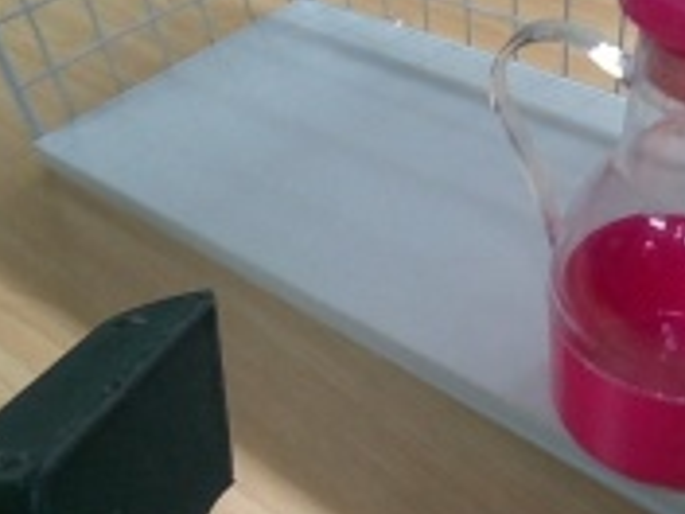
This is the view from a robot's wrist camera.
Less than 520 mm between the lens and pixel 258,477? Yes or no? Yes
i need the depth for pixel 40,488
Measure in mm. 66 mm
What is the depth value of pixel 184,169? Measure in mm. 332 mm
